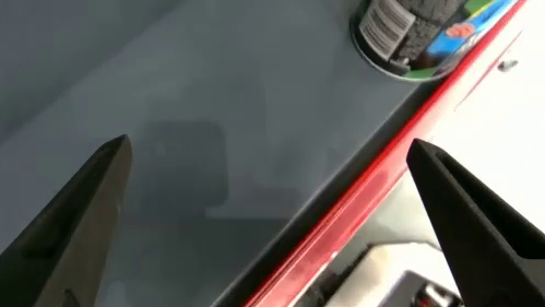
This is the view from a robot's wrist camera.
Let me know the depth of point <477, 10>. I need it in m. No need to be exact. 0.16
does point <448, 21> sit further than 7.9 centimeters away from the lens yes
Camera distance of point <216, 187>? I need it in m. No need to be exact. 0.18
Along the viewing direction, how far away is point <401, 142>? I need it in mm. 204
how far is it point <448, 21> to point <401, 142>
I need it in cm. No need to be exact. 6
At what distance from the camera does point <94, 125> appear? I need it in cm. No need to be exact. 19
